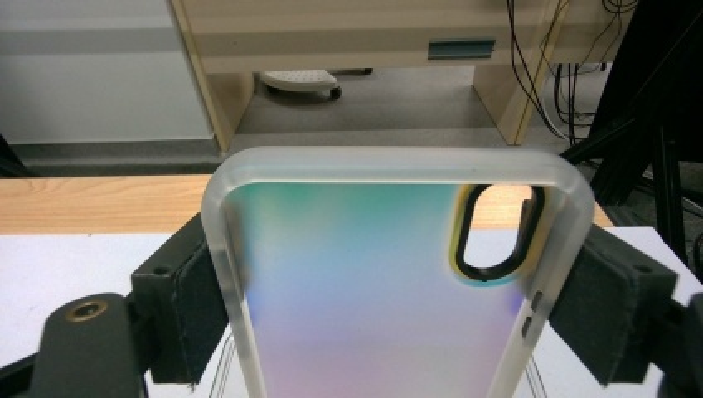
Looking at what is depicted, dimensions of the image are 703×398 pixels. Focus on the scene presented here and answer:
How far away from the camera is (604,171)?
113.7 centimetres

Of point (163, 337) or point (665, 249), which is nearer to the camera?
point (163, 337)

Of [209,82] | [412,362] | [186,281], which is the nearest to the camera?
[186,281]

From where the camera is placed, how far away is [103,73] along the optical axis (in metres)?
1.25

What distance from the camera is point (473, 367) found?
0.298ft

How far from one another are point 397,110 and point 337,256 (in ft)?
5.56

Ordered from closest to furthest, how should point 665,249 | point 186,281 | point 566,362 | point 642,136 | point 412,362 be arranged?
point 186,281 < point 412,362 < point 566,362 < point 665,249 < point 642,136

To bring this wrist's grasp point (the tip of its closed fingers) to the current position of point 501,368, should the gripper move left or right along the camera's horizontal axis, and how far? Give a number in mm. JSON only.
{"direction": "right", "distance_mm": 29}

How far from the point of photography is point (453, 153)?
6.1 centimetres

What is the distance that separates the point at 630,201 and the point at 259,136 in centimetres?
141.2

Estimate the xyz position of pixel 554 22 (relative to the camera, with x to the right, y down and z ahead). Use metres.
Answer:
(0.645, -0.556, 1.129)

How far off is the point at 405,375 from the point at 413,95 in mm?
1827

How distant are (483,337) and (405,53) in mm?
1254

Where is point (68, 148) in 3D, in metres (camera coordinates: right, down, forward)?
(-1.151, -0.204, 1.459)

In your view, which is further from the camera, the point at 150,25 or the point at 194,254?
the point at 150,25

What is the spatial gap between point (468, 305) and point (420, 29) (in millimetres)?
1236

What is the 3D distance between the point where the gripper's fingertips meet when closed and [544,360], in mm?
139

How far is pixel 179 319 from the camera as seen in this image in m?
0.06

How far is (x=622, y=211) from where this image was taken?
1.16m

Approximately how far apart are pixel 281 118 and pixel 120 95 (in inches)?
25.20

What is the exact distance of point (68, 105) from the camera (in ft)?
4.36

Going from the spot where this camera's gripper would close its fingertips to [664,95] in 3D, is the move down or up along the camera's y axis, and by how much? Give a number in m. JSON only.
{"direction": "up", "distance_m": 0.267}

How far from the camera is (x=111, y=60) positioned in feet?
3.98

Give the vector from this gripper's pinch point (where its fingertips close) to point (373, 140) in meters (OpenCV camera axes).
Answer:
(0.090, -0.252, 1.409)

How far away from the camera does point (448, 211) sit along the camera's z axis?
71mm

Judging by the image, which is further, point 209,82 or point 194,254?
point 209,82

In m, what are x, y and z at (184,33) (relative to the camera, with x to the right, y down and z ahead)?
(-0.541, -0.537, 1.169)
